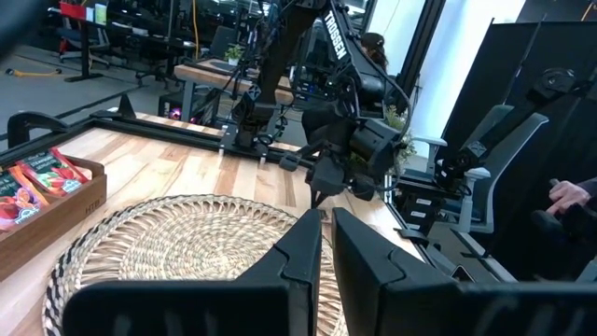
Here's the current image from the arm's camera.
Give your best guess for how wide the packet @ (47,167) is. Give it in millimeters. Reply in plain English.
A gripper closing on the packet @ (47,167) needs an opening of about 68 millimeters.

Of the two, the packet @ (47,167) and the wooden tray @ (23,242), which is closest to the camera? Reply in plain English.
Between the packet @ (47,167) and the wooden tray @ (23,242), the lens is nearest to the wooden tray.

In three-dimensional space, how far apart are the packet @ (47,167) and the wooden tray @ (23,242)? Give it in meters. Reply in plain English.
From the packet @ (47,167) to the wooden tray @ (23,242) it is 0.118 meters.

